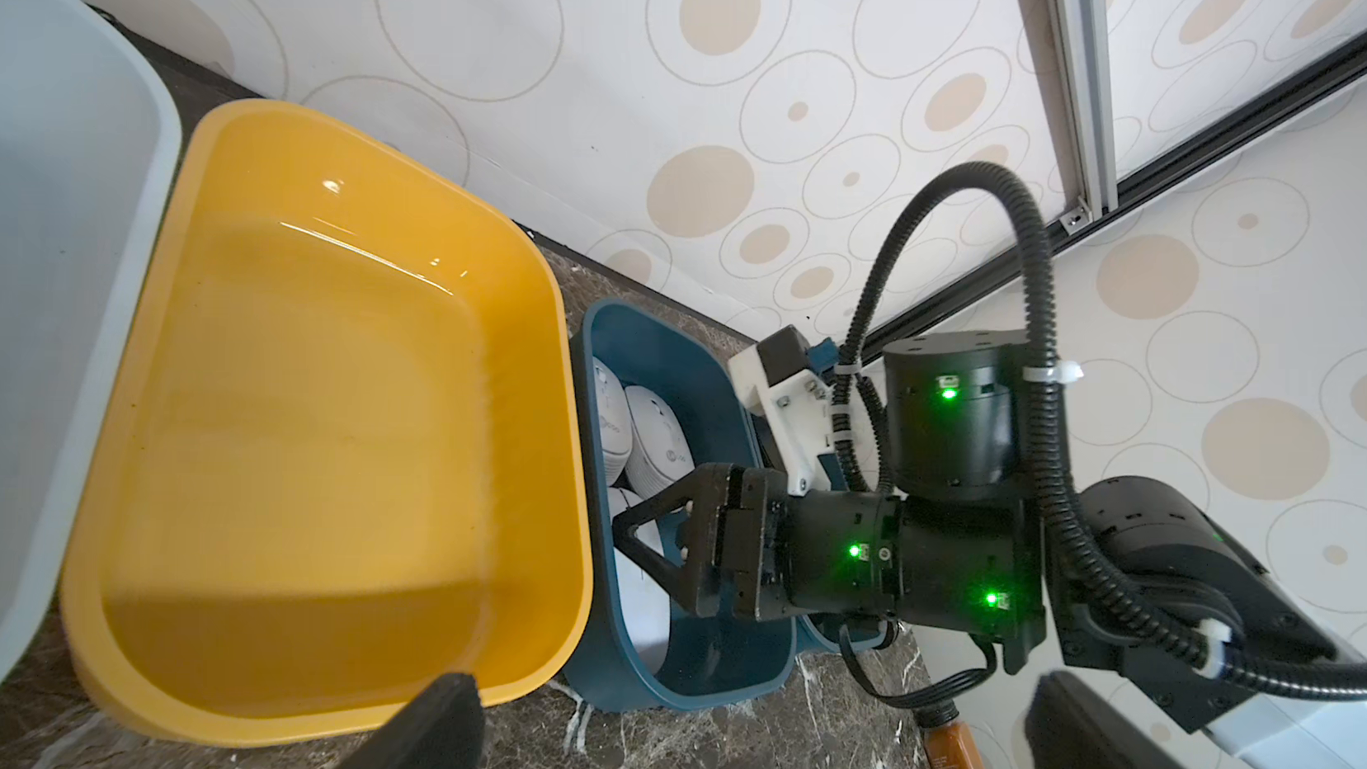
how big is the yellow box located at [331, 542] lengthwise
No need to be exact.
25 centimetres, roughly.
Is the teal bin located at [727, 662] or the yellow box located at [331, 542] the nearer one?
The yellow box is the nearer one.
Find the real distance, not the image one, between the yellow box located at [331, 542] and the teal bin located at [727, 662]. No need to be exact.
approx 24 centimetres
